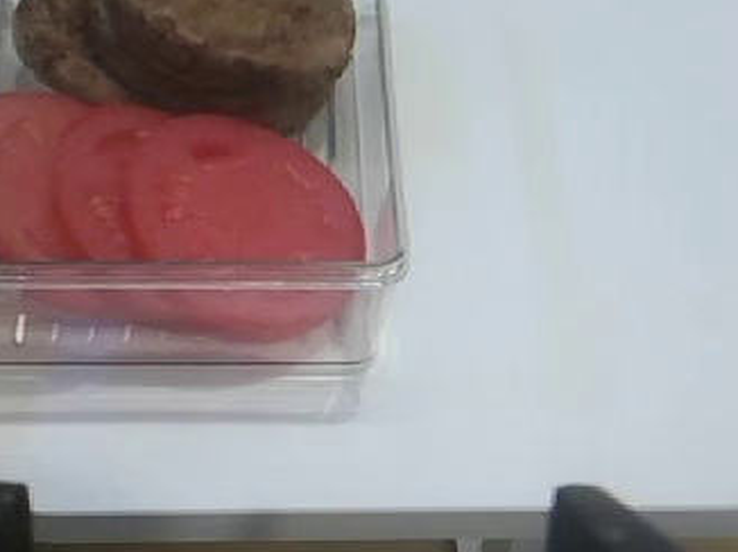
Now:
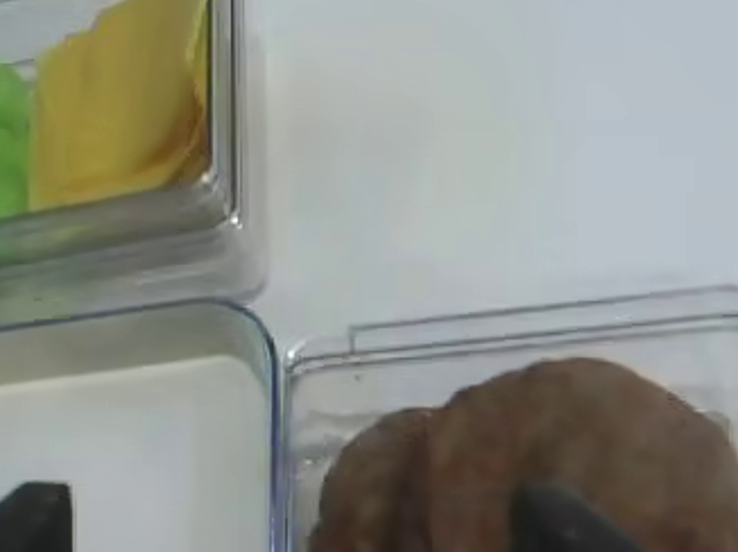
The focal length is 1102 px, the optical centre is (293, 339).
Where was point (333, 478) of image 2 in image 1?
out of view
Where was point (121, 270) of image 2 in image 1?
out of view
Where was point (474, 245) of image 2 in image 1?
out of view
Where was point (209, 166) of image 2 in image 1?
out of view
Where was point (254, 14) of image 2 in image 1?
out of view
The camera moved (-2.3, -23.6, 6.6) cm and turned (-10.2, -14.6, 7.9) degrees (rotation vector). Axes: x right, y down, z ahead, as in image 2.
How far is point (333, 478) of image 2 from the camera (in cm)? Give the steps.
In image 1: out of view, so can't triangulate
Depth ≈ 31.5 cm
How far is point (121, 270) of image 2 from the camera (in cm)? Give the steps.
In image 1: out of view, so can't triangulate
Depth ≈ 38.6 cm
